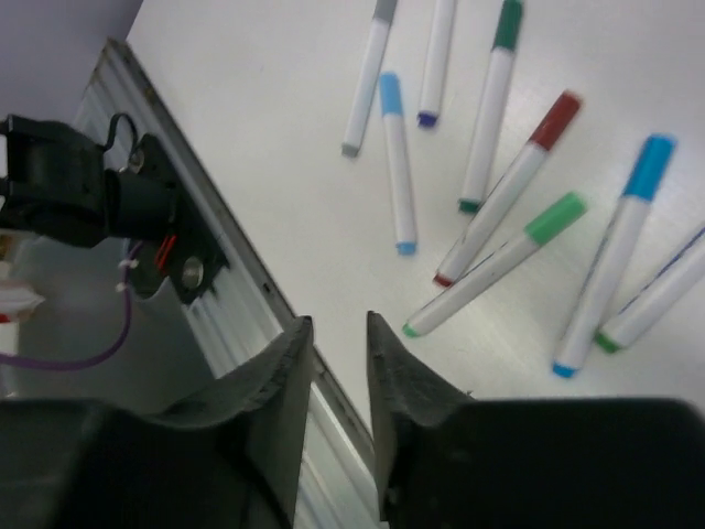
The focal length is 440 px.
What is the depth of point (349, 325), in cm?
29.8
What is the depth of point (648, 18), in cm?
20.6
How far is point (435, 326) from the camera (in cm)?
25.9
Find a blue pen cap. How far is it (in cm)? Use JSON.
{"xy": [647, 173], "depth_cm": 19.7}
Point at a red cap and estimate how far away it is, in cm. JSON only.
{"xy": [566, 105], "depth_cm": 22.0}
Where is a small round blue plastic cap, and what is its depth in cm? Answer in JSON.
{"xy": [564, 371], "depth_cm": 21.3}
